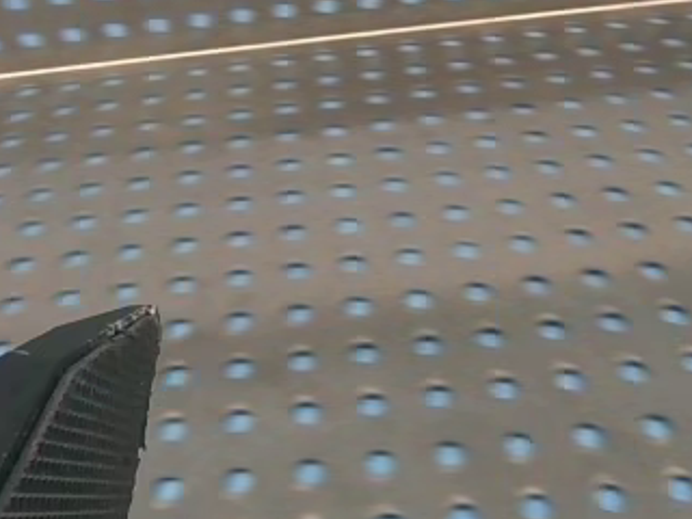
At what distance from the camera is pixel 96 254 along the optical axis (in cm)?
24.9

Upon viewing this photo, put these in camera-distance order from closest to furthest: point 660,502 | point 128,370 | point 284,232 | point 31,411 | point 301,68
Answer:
1. point 31,411
2. point 128,370
3. point 660,502
4. point 284,232
5. point 301,68

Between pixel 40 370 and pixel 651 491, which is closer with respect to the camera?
pixel 40 370

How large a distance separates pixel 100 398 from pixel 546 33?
0.903 ft

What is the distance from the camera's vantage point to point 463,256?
0.24 meters

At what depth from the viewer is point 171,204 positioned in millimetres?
263

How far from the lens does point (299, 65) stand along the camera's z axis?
0.31 metres

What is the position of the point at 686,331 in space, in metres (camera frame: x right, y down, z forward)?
(0.087, 0.019, 0.219)

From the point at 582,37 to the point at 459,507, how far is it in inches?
7.78

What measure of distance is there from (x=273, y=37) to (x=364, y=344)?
140mm

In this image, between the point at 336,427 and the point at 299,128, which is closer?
the point at 336,427

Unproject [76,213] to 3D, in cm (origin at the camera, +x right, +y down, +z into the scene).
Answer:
(-8.2, -1.4, 26.2)

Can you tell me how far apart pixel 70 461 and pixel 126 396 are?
0.02 metres

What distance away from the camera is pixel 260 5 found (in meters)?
0.30

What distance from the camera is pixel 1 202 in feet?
0.88

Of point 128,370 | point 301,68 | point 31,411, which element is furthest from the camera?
point 301,68

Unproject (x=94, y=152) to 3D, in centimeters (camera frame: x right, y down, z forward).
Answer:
(-8.3, -3.6, 28.2)

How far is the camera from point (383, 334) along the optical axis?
0.22m

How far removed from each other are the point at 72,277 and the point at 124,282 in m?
0.02

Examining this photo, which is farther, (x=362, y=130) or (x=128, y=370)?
(x=362, y=130)

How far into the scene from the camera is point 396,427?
7.88 inches

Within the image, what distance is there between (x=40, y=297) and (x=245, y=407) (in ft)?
0.24

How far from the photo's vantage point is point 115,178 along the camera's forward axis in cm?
27.2
